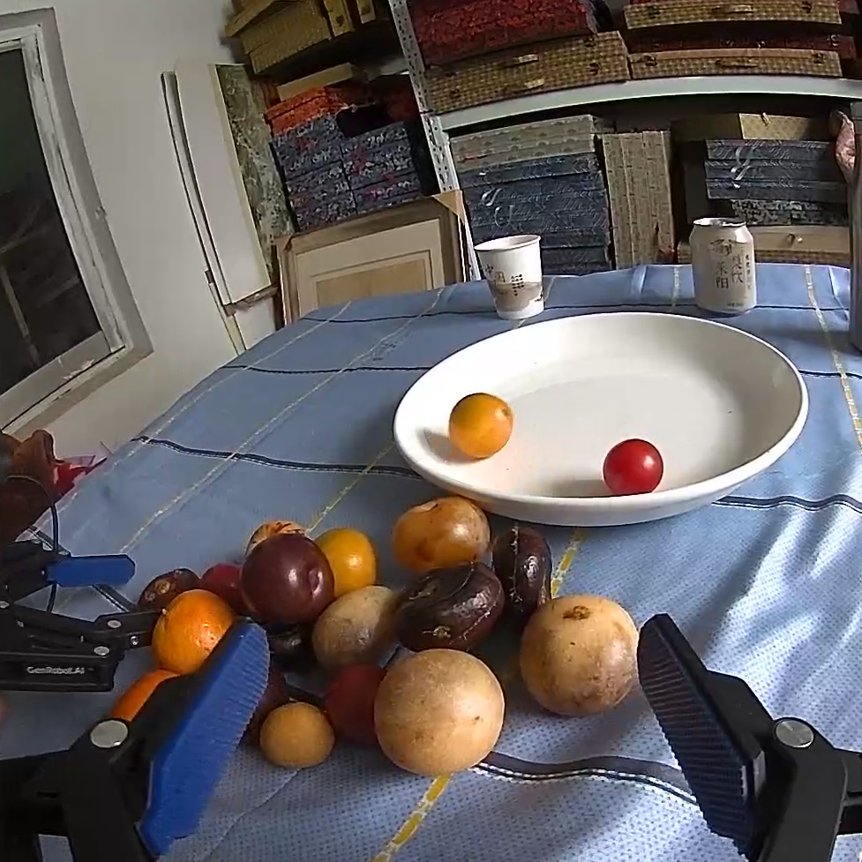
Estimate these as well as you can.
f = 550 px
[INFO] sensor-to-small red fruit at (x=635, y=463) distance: 251mm
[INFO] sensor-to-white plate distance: 334mm
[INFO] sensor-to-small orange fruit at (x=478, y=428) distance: 317mm
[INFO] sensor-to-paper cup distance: 541mm
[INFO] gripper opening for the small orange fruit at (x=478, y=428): 37mm
